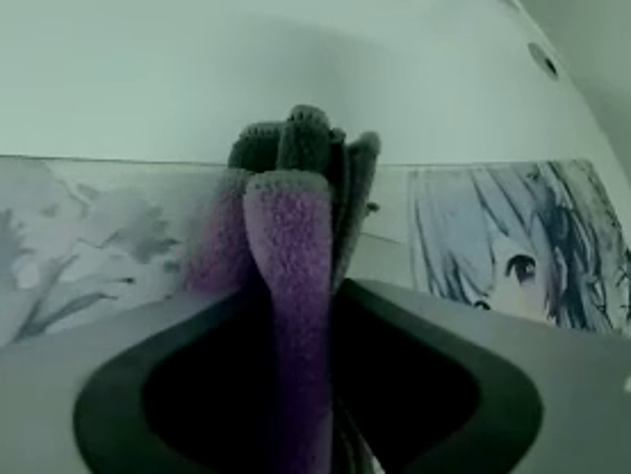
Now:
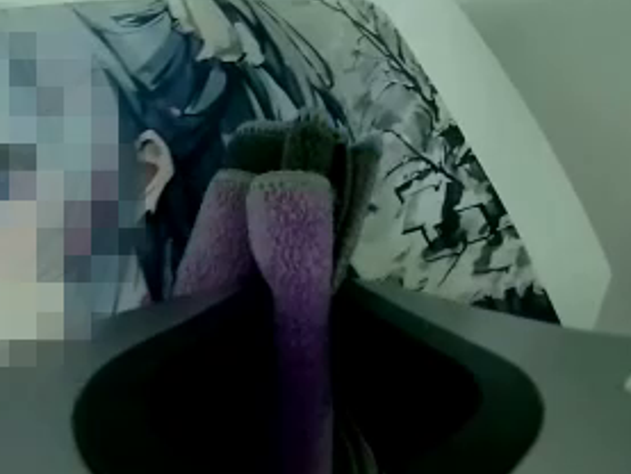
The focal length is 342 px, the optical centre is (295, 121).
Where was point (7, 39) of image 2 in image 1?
[502, 188]
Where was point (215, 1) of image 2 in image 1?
[550, 167]
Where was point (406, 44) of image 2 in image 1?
[607, 195]
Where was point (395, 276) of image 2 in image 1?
[619, 332]
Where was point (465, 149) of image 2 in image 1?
out of view
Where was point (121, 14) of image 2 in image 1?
[529, 176]
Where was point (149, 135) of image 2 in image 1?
[557, 252]
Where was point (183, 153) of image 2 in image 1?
[566, 262]
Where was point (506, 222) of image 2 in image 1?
out of view
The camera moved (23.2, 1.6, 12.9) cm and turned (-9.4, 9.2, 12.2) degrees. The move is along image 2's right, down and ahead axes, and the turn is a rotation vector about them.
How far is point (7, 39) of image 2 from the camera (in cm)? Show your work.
Match in image 1: (502, 188)
Lens distortion: too large to triangulate
Estimated depth ≈ 11.6 cm
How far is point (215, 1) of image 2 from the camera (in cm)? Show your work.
Match in image 1: (550, 167)
Lens distortion: too large to triangulate
Estimated depth ≈ 18.0 cm
